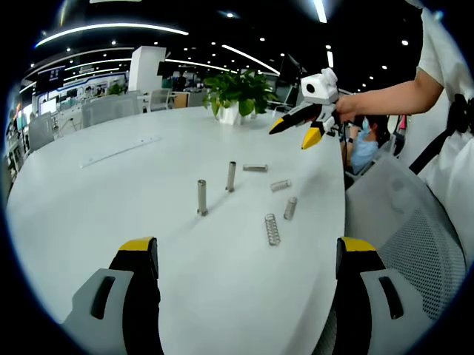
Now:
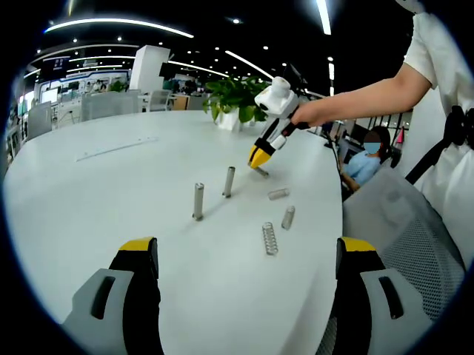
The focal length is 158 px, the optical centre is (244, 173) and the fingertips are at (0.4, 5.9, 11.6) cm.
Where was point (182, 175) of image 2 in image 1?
[185, 173]
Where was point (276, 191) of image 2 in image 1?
[278, 182]
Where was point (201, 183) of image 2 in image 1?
[203, 180]
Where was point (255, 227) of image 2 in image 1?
[258, 219]
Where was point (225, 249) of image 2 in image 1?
[229, 242]
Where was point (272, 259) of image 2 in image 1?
[275, 249]
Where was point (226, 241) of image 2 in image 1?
[229, 234]
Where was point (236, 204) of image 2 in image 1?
[239, 198]
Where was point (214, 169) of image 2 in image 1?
[215, 164]
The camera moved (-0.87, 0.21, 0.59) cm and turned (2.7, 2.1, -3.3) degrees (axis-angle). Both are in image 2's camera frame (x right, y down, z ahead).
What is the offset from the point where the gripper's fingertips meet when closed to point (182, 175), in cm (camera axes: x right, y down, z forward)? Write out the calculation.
In image 1: (185, 173)
Lens distortion: small
With the camera's turn undone = (185, 173) rotated by (-2.7, -2.1, 3.3) degrees = (178, 177)
Parallax in x = 178 - 182 = -4 px, too small to triangulate
Depth by eye ≈ 30.7 cm
Right of the camera ≈ -12.8 cm
Down from the camera ≈ 0.5 cm
From the fingertips = (right, down, depth) - fingertips = (-12.8, 0.5, 30.7) - (0.4, 5.9, 11.6) = (-13.2, -5.4, 19.1) cm
Between the fingers? no
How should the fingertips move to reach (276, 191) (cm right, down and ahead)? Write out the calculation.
In image 1: (278, 182)
Lens distortion: small
With the camera's turn undone = (278, 182) rotated by (-2.7, -2.1, 3.3) degrees = (271, 191)
Parallax in x = 271 - 276 = -5 px, too small to triangulate
Depth by eye ≈ 31.7 cm
Right of the camera ≈ 6.6 cm
Down from the camera ≈ 3.7 cm
From the fingertips = (right, down, depth) - fingertips = (6.6, 3.7, 31.7) - (0.4, 5.9, 11.6) = (6.2, -2.2, 20.1) cm
Between the fingers? no
